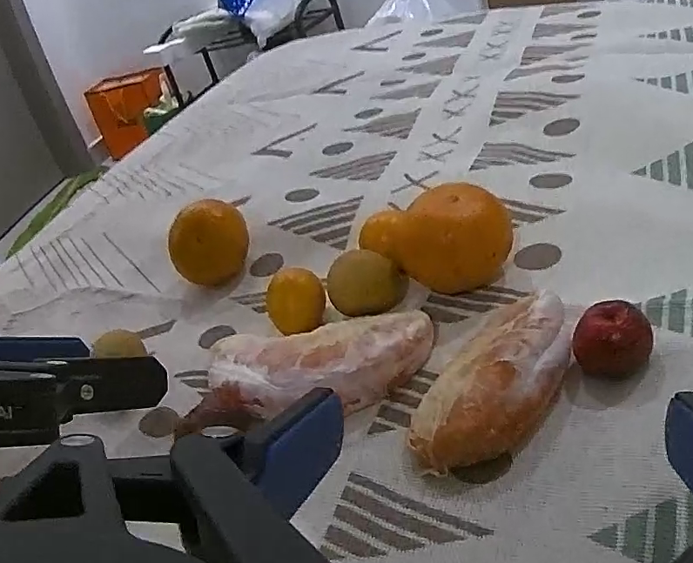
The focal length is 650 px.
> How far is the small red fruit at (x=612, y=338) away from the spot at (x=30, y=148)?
2.949m
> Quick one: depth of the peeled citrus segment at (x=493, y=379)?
0.181m
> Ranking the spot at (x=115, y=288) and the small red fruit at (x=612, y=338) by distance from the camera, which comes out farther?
The spot at (x=115, y=288)
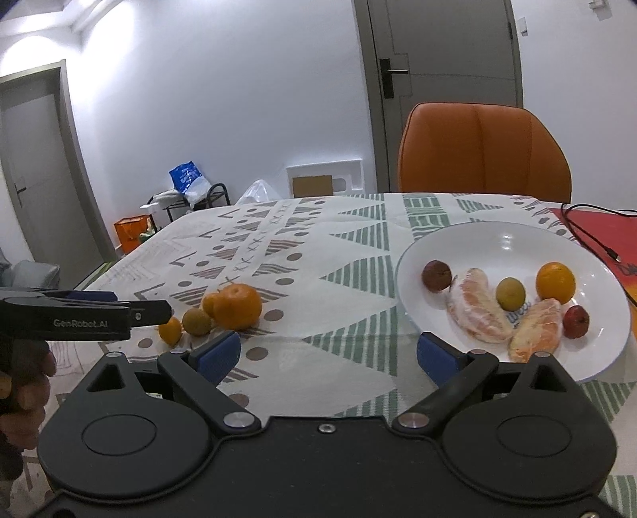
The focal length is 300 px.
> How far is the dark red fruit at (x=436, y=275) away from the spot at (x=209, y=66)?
1.990m
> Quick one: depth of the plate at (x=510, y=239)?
0.266m
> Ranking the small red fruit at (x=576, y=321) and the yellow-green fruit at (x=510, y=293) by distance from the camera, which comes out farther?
The yellow-green fruit
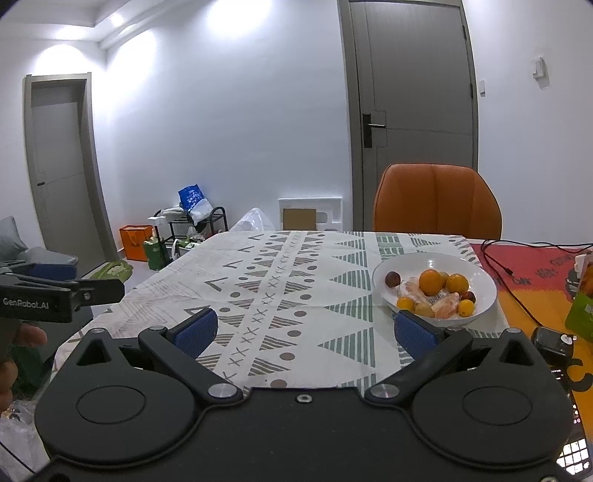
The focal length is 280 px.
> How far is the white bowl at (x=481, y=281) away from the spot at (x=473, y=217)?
0.571m
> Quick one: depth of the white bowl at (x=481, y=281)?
0.393m
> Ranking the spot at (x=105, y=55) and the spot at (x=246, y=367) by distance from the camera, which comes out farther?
The spot at (x=105, y=55)
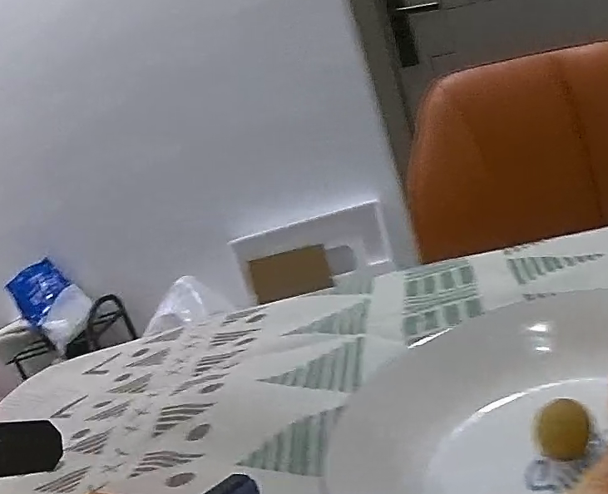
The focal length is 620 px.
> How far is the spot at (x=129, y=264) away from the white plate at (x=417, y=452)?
1.885m
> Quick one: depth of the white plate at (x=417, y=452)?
0.275m
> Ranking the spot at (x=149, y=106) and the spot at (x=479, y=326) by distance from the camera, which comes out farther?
The spot at (x=149, y=106)
